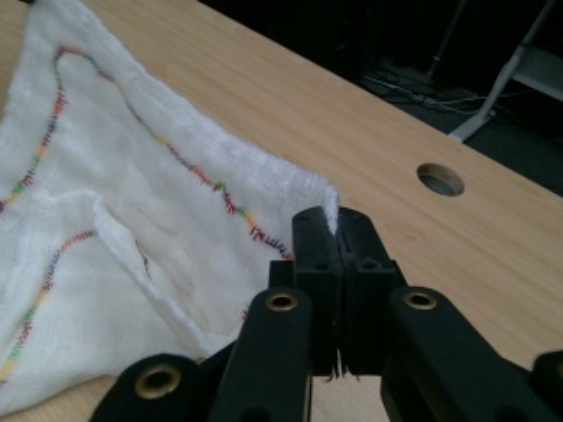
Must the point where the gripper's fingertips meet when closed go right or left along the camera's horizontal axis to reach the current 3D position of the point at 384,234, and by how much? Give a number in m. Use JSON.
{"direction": "right", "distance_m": 0.071}

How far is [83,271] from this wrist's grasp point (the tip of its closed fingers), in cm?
18.1

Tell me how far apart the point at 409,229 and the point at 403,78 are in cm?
195.4

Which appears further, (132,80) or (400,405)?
(132,80)

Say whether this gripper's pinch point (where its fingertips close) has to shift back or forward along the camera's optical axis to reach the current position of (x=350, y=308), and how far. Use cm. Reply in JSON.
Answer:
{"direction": "back", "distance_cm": 3.5}

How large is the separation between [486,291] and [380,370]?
25.1 centimetres

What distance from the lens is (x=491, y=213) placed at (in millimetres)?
351

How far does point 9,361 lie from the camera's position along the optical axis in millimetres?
198

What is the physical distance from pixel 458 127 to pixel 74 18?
178.4 centimetres

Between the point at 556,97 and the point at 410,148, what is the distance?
1.603 meters

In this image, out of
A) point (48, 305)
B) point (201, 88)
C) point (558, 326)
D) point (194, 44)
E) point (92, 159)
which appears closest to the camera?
point (48, 305)

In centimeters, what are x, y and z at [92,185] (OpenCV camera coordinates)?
(-12.1, -1.6, 24.9)

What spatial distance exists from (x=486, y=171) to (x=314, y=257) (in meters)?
0.387

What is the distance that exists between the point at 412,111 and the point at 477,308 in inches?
67.17

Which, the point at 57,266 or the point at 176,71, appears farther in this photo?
the point at 176,71

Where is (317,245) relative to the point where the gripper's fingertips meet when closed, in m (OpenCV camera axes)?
(-0.005, 0.001, -0.026)

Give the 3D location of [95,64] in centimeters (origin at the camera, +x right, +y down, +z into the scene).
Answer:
(-11.1, -8.8, 23.3)

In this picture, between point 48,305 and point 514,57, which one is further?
point 514,57

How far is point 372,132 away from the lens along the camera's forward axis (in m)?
0.415

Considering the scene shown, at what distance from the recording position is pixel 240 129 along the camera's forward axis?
378mm

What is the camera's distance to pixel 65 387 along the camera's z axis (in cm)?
19.9

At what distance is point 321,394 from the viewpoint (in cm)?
21.6

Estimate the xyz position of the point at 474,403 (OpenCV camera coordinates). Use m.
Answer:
(0.024, 0.024, 0.046)

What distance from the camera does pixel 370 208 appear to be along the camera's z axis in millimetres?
330

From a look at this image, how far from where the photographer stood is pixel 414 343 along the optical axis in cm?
5.9

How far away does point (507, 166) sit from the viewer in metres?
1.633

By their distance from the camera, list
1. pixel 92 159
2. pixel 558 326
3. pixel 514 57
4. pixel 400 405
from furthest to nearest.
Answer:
pixel 514 57, pixel 558 326, pixel 92 159, pixel 400 405
